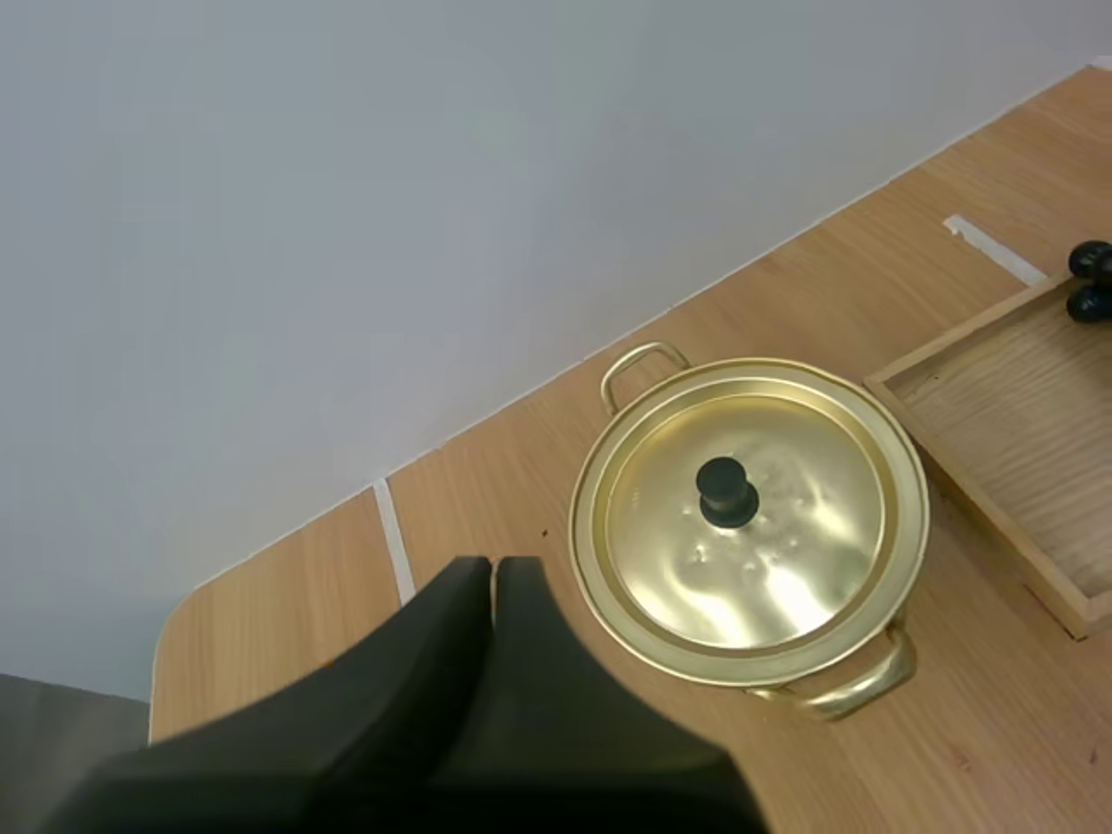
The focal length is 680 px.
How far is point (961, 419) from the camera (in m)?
0.372
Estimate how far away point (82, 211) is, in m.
0.322
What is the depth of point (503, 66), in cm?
34.4
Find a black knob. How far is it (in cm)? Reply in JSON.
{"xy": [727, 496], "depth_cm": 30.4}
